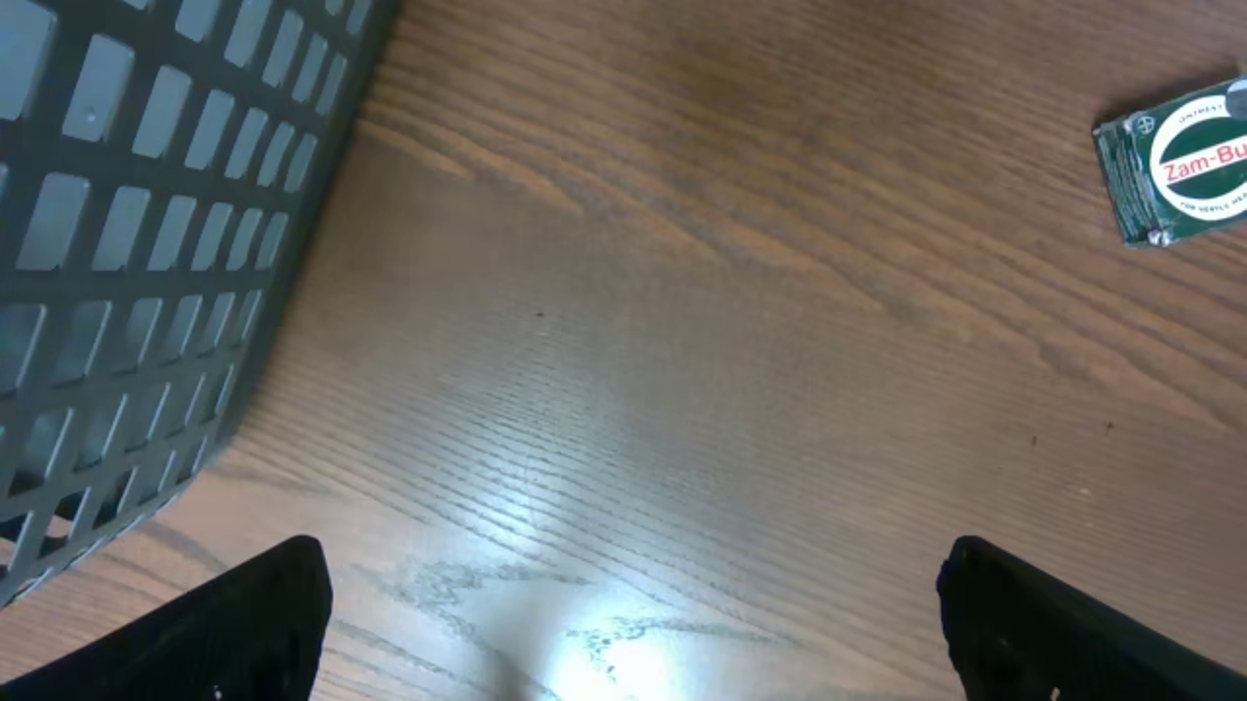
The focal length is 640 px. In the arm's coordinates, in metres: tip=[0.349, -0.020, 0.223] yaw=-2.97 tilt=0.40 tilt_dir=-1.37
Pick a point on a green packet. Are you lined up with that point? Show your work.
Green packet: pixel (1171, 148)
Going straight down, the gripper lands at: (631, 391)
Gap right in the image ≈ 0.244 m
Gap up in the image ≈ 0.119 m
Image right, in the arm's axes = (cos(yaw), sin(yaw)) = (cos(-2.97), sin(-2.97)) = (-0.985, -0.171)
Image up, in the arm's axes = (-sin(yaw), cos(yaw)) = (0.171, -0.985)
Move = gap right * image right + gap up * image up = 0.244 * (-0.985, -0.171) + 0.119 * (0.171, -0.985) = (-0.220, -0.159) m
Target = tip + move = (0.349, -0.020) + (-0.220, -0.159) = (0.129, -0.179) m
Distance to move = sqrt((-0.220)^2 + (-0.159)^2) = 0.271 m
Lined up (within 0.02 m)? 0.271 >= 0.02, so no
